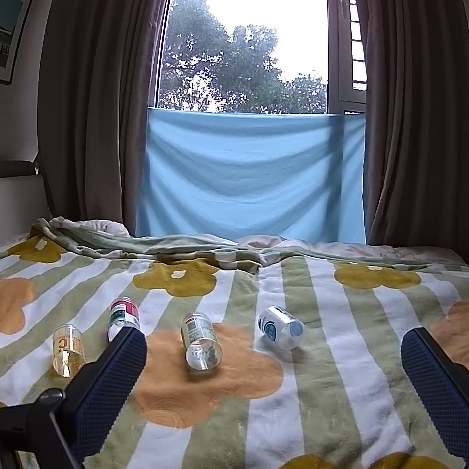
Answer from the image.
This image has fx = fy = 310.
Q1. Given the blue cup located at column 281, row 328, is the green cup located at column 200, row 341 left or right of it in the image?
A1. left

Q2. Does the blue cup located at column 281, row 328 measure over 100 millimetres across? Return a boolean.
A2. false

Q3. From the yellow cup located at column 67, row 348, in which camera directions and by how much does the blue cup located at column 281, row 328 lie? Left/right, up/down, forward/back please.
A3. 336 millimetres to the right, 21 millimetres up and 129 millimetres forward

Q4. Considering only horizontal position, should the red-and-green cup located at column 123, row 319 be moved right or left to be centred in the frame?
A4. right

